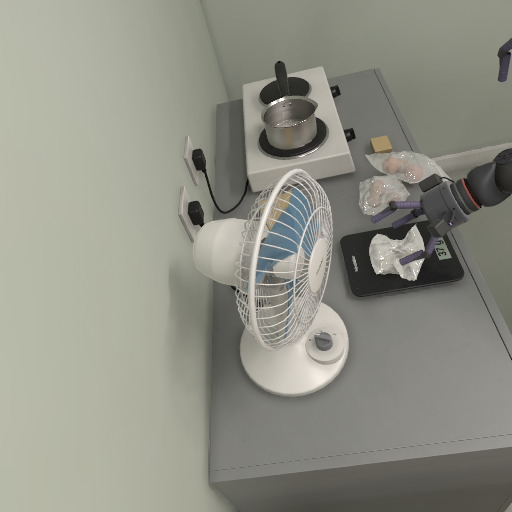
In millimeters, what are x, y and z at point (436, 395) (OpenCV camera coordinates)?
(302, 233, 756)

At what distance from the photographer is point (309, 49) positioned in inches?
70.10

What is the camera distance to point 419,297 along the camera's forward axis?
34.81 inches

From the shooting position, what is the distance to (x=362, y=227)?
103.5 centimetres

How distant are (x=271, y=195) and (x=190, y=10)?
1109mm

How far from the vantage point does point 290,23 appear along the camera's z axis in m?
1.704

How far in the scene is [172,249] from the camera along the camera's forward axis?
79.2cm

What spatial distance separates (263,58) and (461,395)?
4.904ft

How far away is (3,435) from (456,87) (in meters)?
2.093

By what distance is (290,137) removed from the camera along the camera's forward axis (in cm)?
111.6

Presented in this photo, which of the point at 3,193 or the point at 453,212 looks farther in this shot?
the point at 453,212

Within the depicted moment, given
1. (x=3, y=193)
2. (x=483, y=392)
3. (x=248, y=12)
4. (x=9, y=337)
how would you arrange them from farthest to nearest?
(x=248, y=12) → (x=483, y=392) → (x=3, y=193) → (x=9, y=337)

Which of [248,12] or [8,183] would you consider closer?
[8,183]

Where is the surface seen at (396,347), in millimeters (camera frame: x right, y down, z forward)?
(257, 167, 827)

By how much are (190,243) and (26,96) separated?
50.6cm

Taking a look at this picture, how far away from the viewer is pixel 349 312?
89.7cm

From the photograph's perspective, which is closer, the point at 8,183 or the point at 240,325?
the point at 8,183

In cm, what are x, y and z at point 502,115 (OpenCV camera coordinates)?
(111.5, -63.6, 204.5)

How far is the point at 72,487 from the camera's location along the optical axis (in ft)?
1.291

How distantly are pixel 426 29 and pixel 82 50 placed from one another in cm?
158.6

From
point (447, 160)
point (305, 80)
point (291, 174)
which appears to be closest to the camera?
point (291, 174)

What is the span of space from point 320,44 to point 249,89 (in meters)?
0.545

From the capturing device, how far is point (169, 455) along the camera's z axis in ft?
2.016
